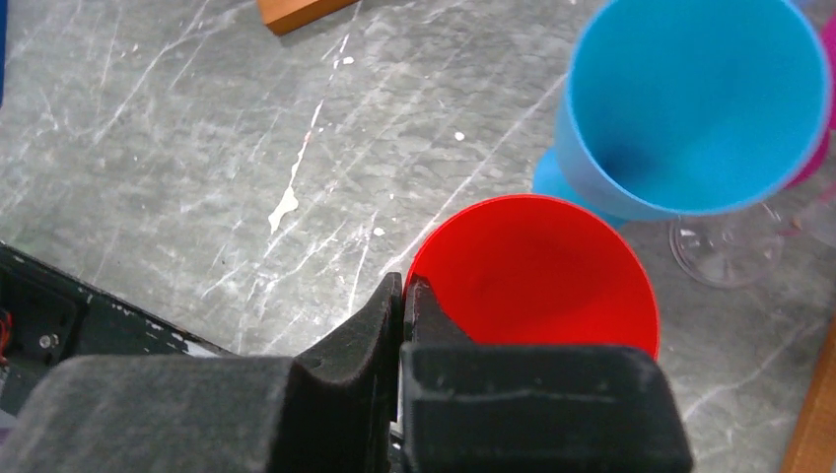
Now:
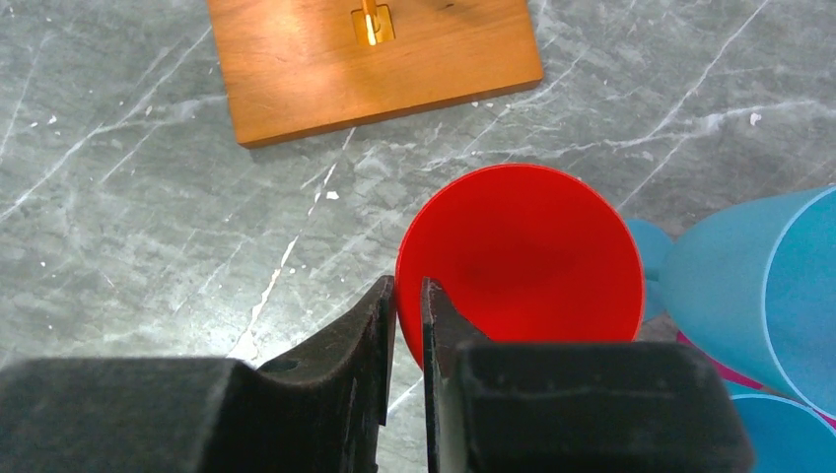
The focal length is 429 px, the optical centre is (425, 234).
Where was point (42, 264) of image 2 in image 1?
[135, 158]
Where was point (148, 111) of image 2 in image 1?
[200, 26]
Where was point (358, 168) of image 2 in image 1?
[367, 34]
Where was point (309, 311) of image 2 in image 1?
[338, 162]
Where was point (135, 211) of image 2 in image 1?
[196, 104]
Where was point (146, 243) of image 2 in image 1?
[206, 129]
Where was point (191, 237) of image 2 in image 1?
[239, 117]
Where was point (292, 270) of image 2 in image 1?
[320, 129]
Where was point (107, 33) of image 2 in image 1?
out of view
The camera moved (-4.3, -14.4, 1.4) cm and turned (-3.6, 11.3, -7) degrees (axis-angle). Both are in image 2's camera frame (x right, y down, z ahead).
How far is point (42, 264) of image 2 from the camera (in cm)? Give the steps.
Same point in image 1: (135, 158)
Lens distortion: small
With the camera's turn undone = (135, 158) rotated by (3.6, -11.3, 7) degrees = (0, 66)
Shift in y = 66 − 264 = -198 px
Pixels from centre = 66 − 234 = -168 px
Depth = (focal length × move down − pixels from centre × move ahead) ÷ shift = (429 × (-14.4) − (-168) × 1.4) ÷ (-198) = (-6177.6 − (-235.2)) ÷ (-198) = -5942.4 ÷ (-198) = 30.0 cm
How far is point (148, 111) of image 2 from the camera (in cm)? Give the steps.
Same point in image 1: (200, 26)
Lens distortion: small
With the camera's turn undone = (200, 26) rotated by (3.6, -11.3, 7) degrees = (102, -76)
Shift in y = -76 − 111 = -187 px
Pixels from centre = -76 − 234 = -310 px
Depth = (focal length × move down − pixels from centre × move ahead) ÷ shift = (429 × (-14.4) − (-310) × 1.4) ÷ (-187) = (-6177.6 − (-434)) ÷ (-187) = -5743.6 ÷ (-187) = 30.7 cm
